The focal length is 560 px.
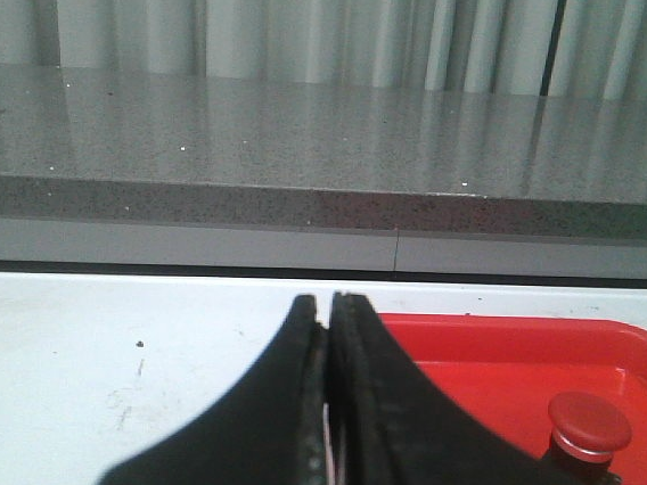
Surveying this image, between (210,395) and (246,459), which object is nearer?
(246,459)

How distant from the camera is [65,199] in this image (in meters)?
0.514

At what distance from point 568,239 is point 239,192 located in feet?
1.064

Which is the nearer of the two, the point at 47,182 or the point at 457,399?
the point at 457,399

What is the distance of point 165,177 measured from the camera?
0.521 m

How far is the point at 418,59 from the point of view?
38.21 inches

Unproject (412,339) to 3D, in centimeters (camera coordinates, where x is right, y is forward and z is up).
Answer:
(6.9, 43.5, -7.5)

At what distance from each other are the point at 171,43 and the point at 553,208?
0.722 m

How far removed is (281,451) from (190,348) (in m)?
0.395

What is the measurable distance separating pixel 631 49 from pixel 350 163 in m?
0.683

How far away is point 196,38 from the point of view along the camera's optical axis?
970 mm

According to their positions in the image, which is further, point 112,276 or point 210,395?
point 112,276

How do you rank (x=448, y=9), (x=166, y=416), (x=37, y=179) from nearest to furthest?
(x=166, y=416) → (x=37, y=179) → (x=448, y=9)

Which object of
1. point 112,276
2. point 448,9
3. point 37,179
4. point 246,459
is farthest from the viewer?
point 448,9

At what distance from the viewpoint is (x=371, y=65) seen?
0.959 meters

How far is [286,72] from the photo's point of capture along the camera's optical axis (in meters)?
0.975

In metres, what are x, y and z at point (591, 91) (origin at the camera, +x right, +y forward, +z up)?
(0.490, 1.004, 0.276)

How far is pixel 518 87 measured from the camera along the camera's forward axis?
1.003m

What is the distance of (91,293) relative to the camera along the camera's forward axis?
51.2 cm

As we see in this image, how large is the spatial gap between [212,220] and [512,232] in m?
0.288

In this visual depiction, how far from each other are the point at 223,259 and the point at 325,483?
0.498m

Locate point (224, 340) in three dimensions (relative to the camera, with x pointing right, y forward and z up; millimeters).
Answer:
(-79, 456, -78)

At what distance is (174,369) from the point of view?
0.420m
